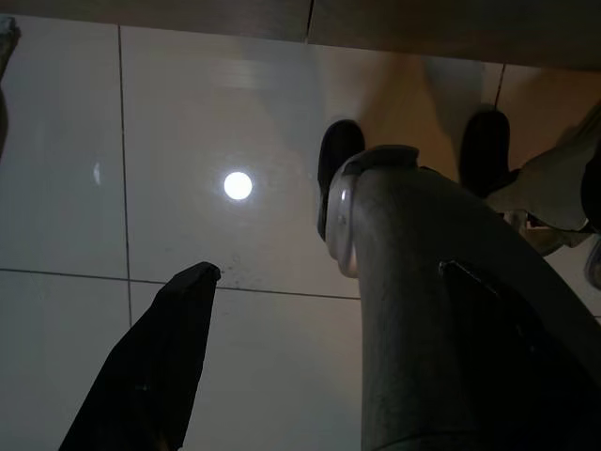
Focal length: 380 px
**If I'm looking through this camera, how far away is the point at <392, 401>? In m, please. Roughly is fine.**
0.10

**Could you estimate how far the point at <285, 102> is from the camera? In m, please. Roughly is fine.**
0.56

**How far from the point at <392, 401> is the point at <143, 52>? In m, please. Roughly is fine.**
0.58

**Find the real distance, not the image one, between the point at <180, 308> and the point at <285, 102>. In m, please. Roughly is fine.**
0.52

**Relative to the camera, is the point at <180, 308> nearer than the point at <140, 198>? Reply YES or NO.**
YES

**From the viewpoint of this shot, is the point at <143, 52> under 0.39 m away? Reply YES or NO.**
NO

